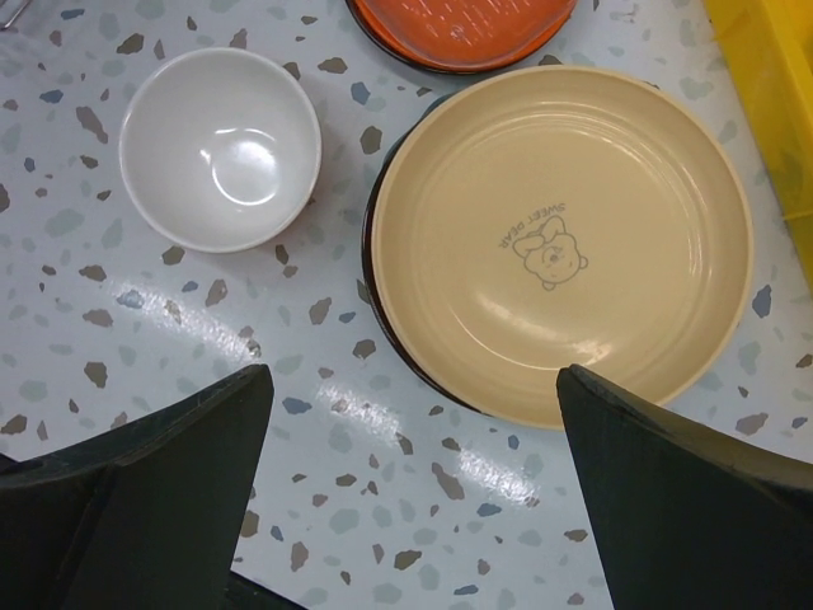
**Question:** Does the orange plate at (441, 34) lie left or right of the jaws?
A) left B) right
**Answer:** B) right

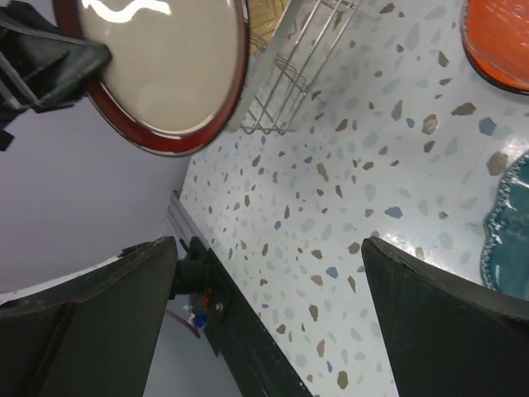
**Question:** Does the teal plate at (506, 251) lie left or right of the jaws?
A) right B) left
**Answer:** A) right

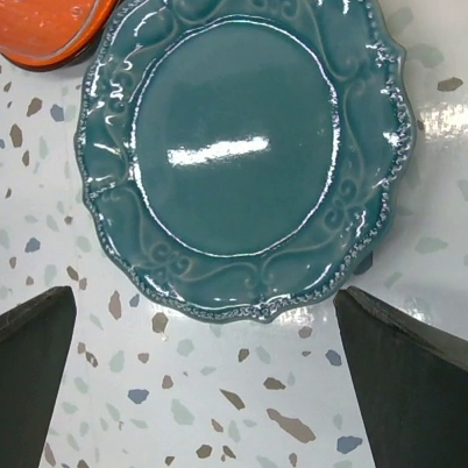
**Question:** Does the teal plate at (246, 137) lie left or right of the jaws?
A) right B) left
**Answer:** A) right

